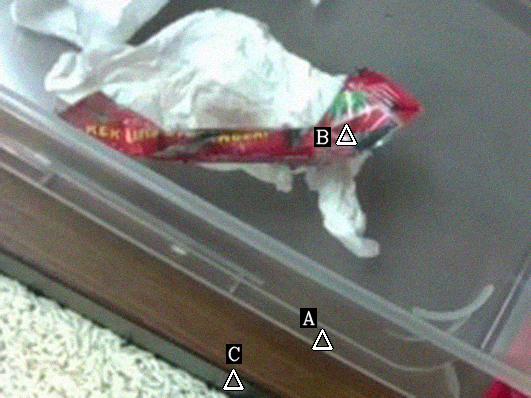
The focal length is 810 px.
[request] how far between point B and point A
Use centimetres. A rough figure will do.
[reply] 10 cm
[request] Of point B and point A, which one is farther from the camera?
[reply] Point A
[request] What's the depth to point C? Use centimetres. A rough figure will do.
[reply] 33 cm
